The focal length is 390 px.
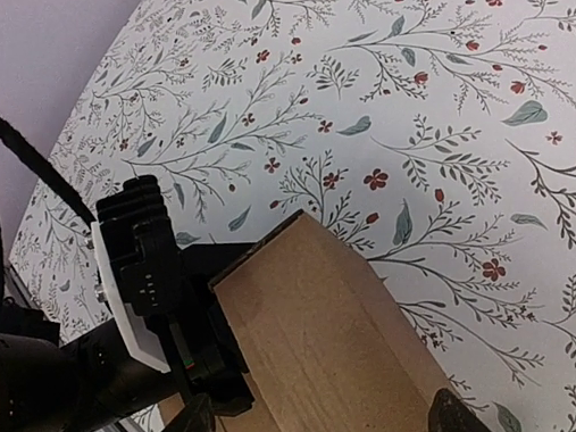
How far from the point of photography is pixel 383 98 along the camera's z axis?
0.29m

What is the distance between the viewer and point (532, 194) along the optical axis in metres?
0.21

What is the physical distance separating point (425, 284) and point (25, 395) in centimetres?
22.9

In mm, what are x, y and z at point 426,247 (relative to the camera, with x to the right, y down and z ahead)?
(90, 21, 241)

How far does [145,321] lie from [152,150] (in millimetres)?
285

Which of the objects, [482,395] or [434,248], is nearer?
[482,395]

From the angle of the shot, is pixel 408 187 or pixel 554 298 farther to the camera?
pixel 408 187

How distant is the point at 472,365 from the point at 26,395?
23.5cm

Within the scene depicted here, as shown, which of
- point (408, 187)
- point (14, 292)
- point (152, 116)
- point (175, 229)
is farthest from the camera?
point (14, 292)

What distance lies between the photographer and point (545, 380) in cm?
17.7

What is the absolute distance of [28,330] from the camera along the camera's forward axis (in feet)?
0.68

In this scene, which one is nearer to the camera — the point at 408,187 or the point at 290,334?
the point at 290,334

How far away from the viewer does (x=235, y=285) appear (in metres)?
0.16

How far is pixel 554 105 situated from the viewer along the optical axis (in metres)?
0.22

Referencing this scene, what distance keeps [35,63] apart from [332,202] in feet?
1.96

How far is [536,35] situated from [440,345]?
0.820ft

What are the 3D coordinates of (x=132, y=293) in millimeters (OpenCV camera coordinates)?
(-57, 28, 132)

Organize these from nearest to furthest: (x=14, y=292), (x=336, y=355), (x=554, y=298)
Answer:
(x=336, y=355)
(x=554, y=298)
(x=14, y=292)

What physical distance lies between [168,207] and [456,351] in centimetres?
28.7

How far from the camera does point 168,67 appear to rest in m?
0.47

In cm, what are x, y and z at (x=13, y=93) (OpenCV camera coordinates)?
(-47.3, -20.4, 52.7)

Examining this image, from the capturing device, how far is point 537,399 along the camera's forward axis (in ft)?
0.57

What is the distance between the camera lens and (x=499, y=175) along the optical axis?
9.05 inches
